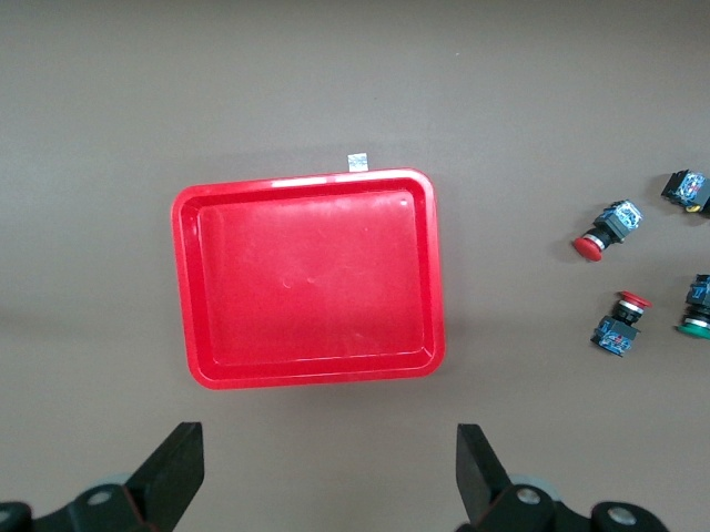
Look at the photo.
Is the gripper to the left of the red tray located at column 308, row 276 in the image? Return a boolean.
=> false
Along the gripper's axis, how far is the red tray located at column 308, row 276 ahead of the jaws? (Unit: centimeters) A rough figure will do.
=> 41 centimeters ahead.
